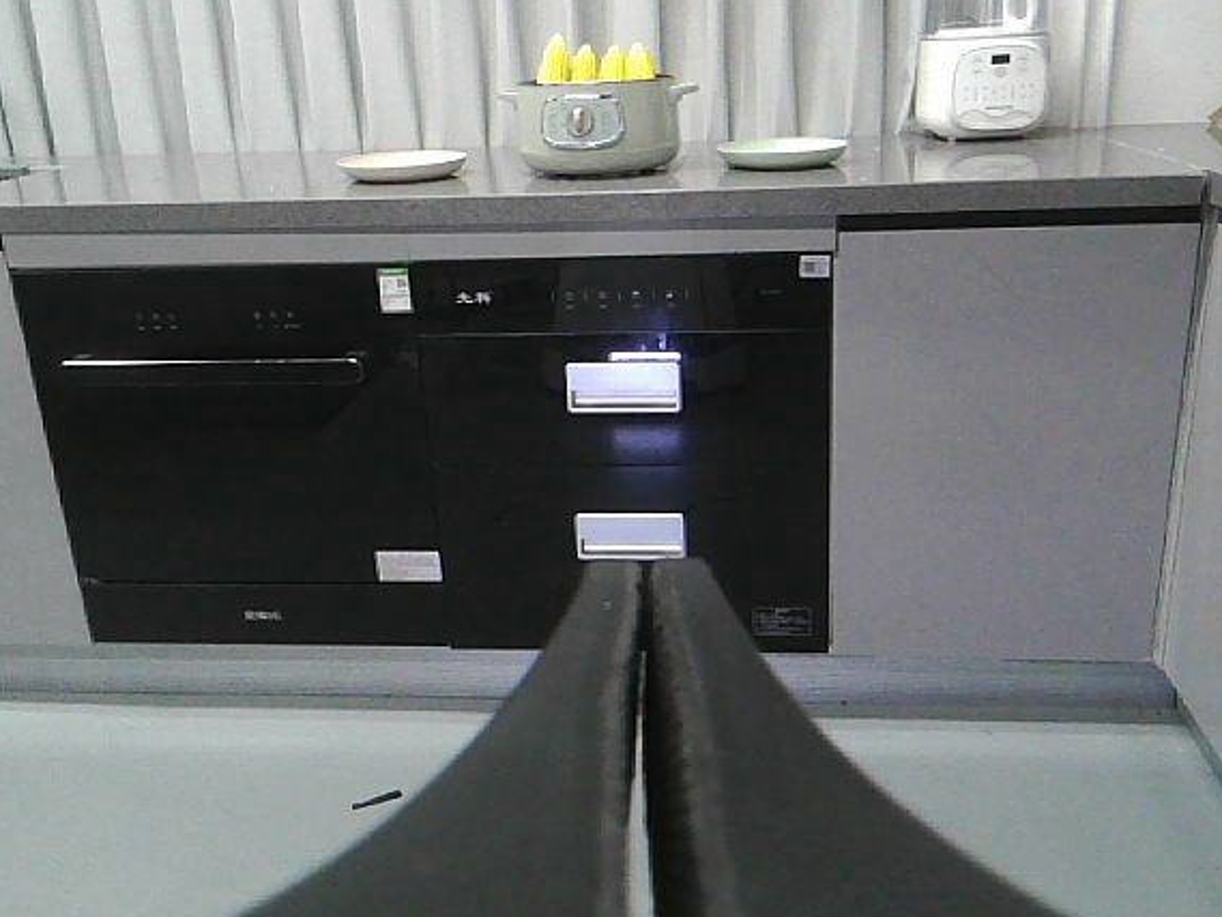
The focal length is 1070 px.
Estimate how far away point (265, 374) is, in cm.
154.3
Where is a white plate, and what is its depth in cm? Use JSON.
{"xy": [426, 164], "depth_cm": 157.7}
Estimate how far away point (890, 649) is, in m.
1.61
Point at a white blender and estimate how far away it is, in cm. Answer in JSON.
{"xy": [984, 41], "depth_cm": 170.6}
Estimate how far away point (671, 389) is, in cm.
150.6
